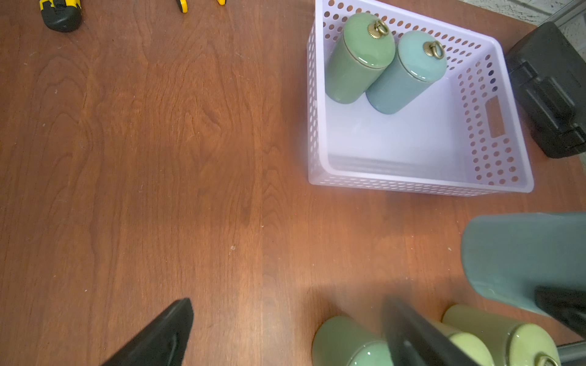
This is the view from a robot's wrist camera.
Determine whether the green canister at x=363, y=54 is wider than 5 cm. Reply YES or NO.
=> YES
